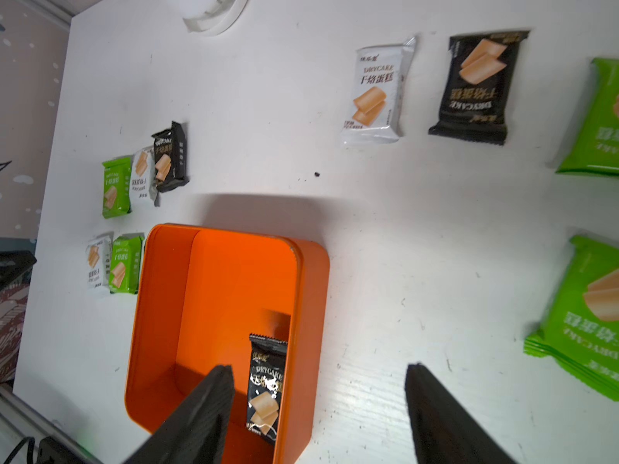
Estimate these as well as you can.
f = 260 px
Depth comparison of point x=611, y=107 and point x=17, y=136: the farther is point x=17, y=136.
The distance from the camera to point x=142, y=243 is 36.4 centimeters.
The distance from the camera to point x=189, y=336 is 30.9 centimeters.
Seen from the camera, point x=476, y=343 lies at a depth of 18.8 centimeters.
